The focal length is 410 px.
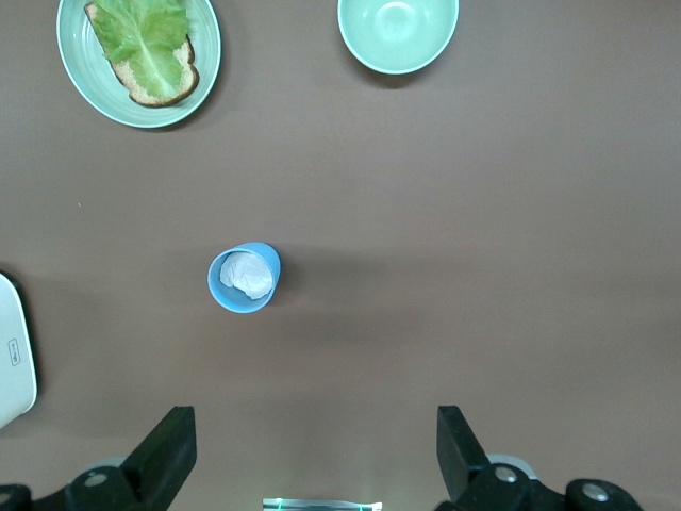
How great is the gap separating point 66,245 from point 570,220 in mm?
709

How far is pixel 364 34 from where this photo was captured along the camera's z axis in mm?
498

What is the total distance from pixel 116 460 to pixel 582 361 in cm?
74.2

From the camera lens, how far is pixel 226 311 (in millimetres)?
603

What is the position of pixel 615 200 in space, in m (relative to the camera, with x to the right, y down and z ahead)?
(0.369, -0.081, 0.555)

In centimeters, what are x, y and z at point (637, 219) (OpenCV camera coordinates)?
(40.3, -5.5, 56.0)

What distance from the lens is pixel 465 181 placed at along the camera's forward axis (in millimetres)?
553

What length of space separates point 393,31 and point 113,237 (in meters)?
0.467

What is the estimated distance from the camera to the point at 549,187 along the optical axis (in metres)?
0.552

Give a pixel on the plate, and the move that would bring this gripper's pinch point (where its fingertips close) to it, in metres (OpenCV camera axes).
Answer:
(208,48), offset (-0.160, -0.328, 0.349)

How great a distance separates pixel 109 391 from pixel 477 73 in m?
0.703

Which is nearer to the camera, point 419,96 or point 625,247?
point 419,96

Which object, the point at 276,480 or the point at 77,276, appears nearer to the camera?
the point at 77,276

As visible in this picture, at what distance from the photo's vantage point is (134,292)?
23.57 inches

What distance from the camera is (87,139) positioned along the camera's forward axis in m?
0.550

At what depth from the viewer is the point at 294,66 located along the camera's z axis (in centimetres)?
52.4

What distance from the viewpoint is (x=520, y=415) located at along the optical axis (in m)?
0.632

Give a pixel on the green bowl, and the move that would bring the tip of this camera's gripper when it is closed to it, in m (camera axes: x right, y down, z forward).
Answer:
(399,32), offset (0.079, -0.341, 0.338)

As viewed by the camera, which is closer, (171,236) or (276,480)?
(171,236)
